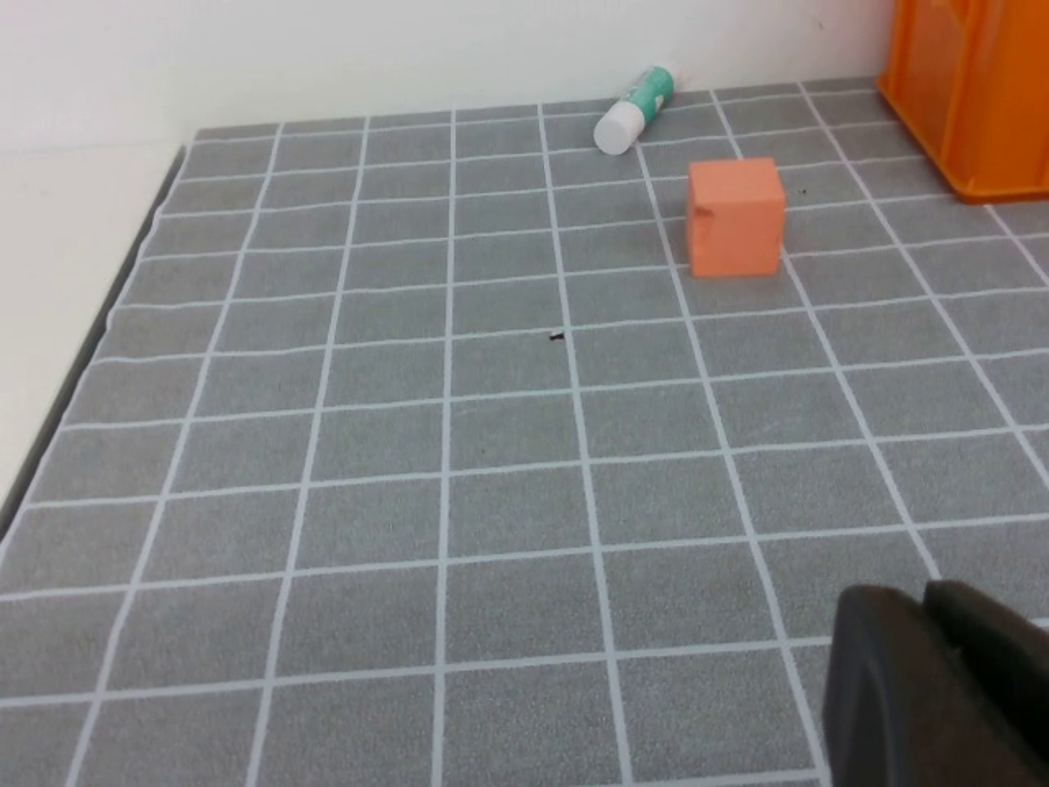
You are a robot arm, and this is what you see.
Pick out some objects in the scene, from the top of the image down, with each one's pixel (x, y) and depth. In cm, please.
1. orange plastic bin: [969, 79], 44.2 cm
2. green and white tube: [636, 109], 53.7 cm
3. orange block: [736, 209], 41.2 cm

